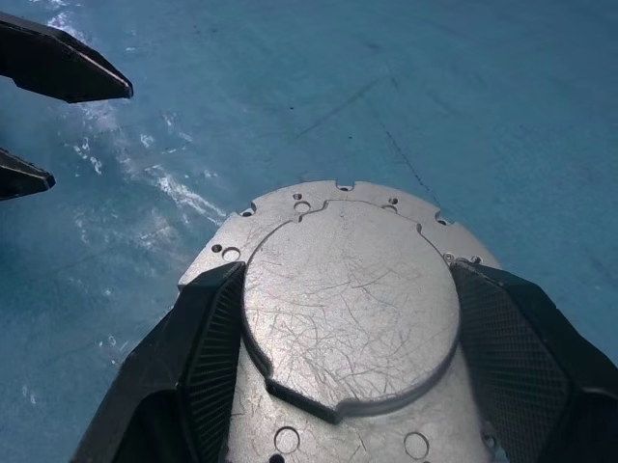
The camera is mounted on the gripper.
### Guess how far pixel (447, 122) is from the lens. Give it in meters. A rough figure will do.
0.20m

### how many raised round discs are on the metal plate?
Just one.

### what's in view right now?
A scratched silver metal part with a raised round section sits between black gripper fingers over a worn blue surface, with pointed black tips at the upper left.

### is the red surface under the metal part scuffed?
The surface is blue, not red, and yes, it's scuffed.

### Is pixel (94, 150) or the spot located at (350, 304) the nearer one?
The spot located at (350, 304)

